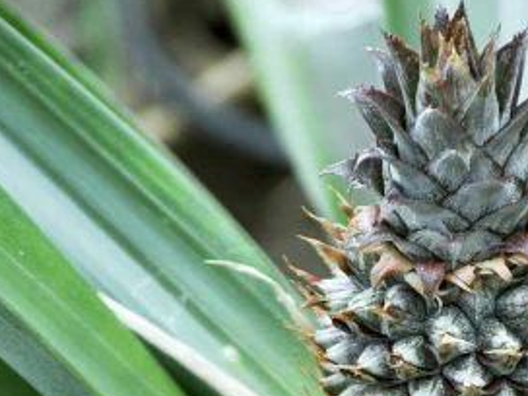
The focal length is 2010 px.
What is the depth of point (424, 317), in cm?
54.8
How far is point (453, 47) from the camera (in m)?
0.523
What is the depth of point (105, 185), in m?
0.620
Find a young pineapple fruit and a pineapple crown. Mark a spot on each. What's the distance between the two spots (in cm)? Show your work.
Young pineapple fruit: pixel (464, 297), depth ≈ 54.3 cm
Pineapple crown: pixel (457, 152), depth ≈ 53.0 cm
Gap across the image ≈ 3.8 cm
Depth gap = 54.3 - 53.0 = 1.3 cm
Straight-line distance = sqrt(gap across the image^2 + depth gap^2) = sqrt(3.8^2 + 1.3^2) = 4.0 cm
